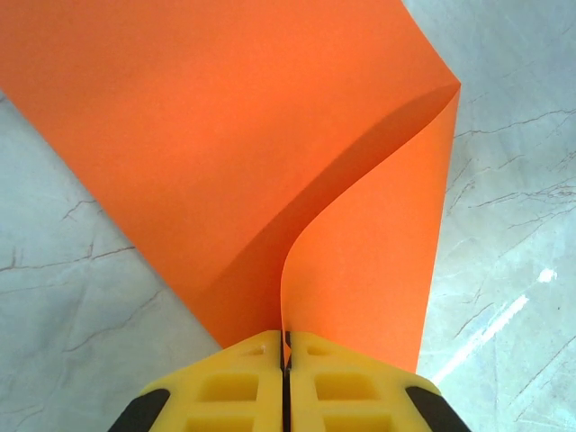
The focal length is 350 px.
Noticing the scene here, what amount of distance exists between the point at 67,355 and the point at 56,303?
1.2cm

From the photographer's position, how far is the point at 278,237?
9.2 centimetres

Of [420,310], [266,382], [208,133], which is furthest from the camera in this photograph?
[420,310]

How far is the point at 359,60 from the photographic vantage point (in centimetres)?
9.7

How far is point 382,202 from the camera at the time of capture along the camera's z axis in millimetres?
100

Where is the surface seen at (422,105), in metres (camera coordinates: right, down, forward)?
(0.041, -0.033, 0.104)

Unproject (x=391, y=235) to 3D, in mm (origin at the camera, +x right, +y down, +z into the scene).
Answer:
(31, 5, 102)

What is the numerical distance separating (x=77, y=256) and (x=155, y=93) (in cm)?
4.1

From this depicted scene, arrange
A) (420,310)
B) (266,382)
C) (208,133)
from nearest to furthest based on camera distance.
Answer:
1. (266,382)
2. (208,133)
3. (420,310)

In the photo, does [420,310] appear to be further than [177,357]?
Yes

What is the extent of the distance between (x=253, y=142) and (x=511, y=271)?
0.100 meters

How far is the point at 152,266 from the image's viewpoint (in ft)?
0.274

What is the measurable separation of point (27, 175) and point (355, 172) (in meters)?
0.078

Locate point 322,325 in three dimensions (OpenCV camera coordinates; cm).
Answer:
(1.1, 2.9, 9.6)

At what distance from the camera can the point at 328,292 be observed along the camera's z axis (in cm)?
9.6

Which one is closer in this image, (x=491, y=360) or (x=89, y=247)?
(x=89, y=247)

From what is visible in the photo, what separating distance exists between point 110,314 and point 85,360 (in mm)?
11

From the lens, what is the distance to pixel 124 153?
7.9 cm

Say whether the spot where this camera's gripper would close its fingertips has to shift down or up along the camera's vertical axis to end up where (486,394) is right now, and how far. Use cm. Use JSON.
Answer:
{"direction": "down", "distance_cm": 2.6}

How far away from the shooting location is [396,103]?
0.332 ft

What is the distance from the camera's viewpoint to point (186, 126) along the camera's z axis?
0.272 feet

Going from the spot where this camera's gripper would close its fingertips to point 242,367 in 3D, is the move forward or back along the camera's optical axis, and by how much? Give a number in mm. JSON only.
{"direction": "back", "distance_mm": 23}

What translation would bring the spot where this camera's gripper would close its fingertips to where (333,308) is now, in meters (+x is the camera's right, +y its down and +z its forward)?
(0.013, -0.010, 0.004)

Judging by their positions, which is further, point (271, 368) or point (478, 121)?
point (478, 121)

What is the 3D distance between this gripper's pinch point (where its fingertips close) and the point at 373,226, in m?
0.042

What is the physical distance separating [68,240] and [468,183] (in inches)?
4.49

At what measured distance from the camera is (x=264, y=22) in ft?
0.289
